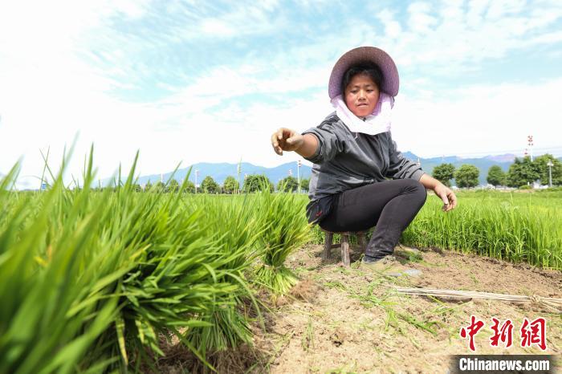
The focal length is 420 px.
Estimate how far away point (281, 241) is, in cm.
157.5
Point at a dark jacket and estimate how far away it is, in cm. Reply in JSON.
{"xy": [352, 160], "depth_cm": 217.6}
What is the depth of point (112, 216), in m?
0.987
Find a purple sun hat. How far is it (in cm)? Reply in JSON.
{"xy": [365, 58], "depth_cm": 223.4}
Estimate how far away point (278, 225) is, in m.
1.537
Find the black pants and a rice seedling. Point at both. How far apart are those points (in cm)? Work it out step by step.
Black pants: at (377, 212), depth ≈ 216.4 cm
Rice seedling: at (280, 238), depth ≈ 156.0 cm
Offset across the image ≈ 50.2 cm
Depth offset = 216.4 - 156.0 = 60.4 cm
Straight-line distance = √(offset across the image² + depth offset²) = √(50.2² + 60.4²) = 78.5 cm
